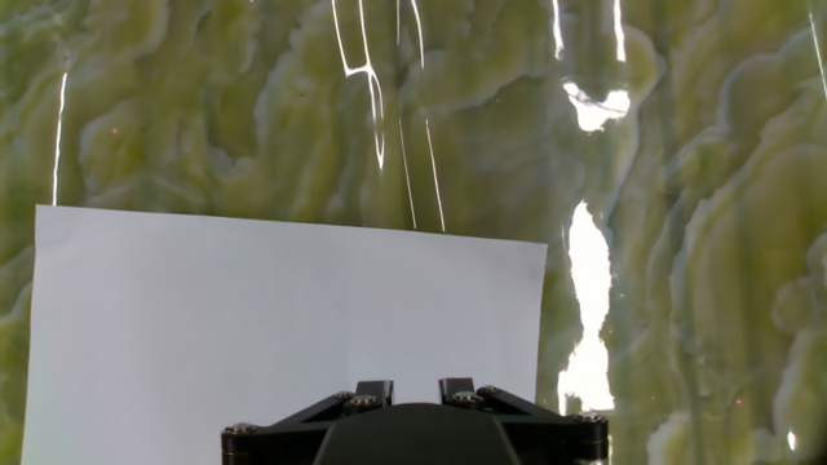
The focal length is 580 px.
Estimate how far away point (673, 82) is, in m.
0.357
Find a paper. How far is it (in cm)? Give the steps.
Position in the image: (213, 318)
Endpoints: (31, 335), (535, 363)
Span in the image = √((535 - 31)² + (363 - 335)²) = 505 px
Actual span ≈ 30.2 cm
Depth = focal length · actual span / span in the image = 580 · 30.2 / 505 = 34.7 cm
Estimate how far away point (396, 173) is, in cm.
35.1
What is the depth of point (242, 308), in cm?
34.8
